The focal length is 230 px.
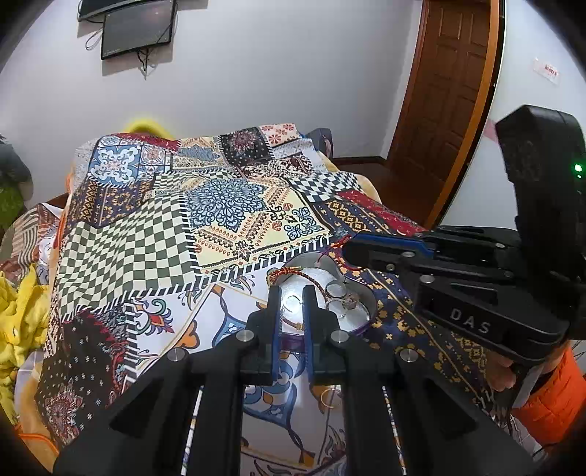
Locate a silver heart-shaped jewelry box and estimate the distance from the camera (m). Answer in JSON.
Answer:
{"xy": [361, 293], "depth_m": 0.198}

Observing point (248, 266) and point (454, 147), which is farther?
point (454, 147)

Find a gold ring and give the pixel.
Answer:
[330,397]

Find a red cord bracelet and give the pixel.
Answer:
(293, 271)

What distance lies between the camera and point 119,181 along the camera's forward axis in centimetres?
37.3

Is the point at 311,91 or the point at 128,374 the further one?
the point at 311,91

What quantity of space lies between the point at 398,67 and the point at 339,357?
2.241m

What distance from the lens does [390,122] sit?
182.3 cm

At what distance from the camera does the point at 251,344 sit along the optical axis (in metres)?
0.075

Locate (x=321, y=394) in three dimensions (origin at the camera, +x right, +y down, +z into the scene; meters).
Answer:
(0.023, 0.129, 0.149)

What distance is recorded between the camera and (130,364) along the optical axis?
12.0 cm

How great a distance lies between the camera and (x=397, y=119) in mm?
1748

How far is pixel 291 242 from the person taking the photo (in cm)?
27.9

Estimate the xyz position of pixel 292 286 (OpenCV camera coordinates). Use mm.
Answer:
(-1, 48, 207)

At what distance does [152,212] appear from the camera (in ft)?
0.943

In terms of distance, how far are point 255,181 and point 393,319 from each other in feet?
0.938

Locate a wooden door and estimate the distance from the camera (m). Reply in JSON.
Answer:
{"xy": [447, 92], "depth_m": 1.194}

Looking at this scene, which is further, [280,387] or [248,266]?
[248,266]

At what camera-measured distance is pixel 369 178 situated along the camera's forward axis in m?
1.857

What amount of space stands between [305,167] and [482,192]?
3.027 ft

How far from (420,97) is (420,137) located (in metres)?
0.377
